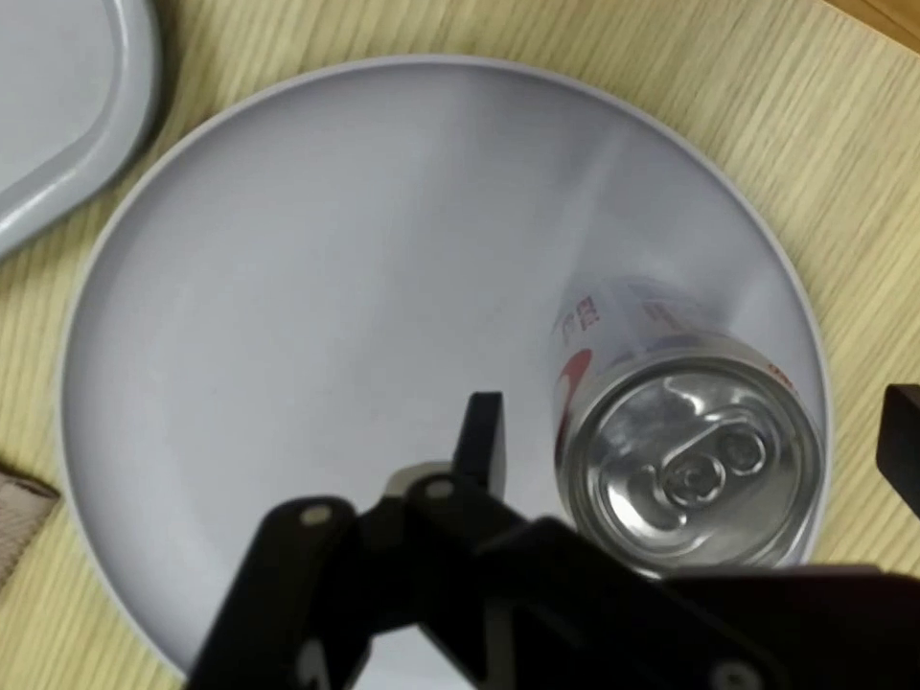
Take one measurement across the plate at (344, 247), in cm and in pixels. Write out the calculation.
Actual size ≈ 24.2 cm
Edges: (60, 440), (734, 190)
Apparent size = sqrt((734 - 60)^2 + (440 - 190)^2) = 719 px
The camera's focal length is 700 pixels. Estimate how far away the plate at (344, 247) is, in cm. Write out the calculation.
Depth = focal length * actual size / apparent size = 700 * 24.2 / 719 = 23.6 cm
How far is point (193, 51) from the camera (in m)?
0.225
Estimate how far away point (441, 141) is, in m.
0.227
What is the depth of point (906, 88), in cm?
23.1
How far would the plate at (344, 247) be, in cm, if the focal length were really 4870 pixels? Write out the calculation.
Depth = focal length * actual size / apparent size = 4870 * 24.2 / 719 = 163.9 cm
